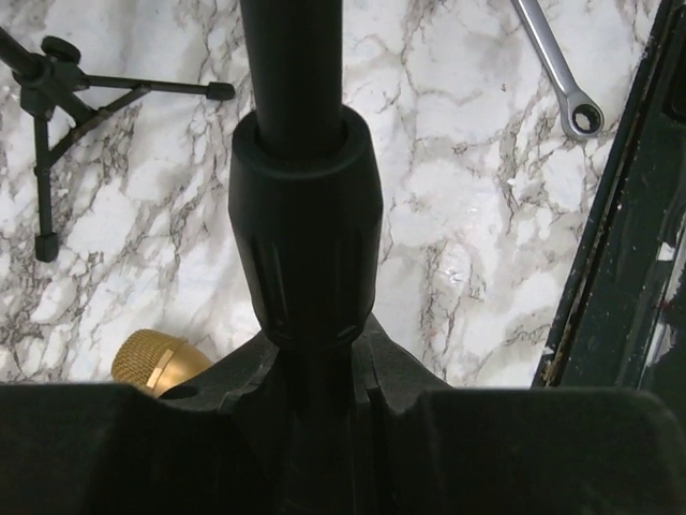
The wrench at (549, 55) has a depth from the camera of 36.0 cm.
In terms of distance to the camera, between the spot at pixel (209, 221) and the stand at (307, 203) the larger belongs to the spot at pixel (209, 221).
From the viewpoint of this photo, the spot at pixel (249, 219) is 6.6 cm away.
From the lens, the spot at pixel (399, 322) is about 33.0 cm away.
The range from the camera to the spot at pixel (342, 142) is 6.5 cm.
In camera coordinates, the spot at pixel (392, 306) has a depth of 33.1 cm.
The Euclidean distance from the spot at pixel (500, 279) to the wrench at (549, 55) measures 20.1 cm.
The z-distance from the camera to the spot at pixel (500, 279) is 34.1 cm.
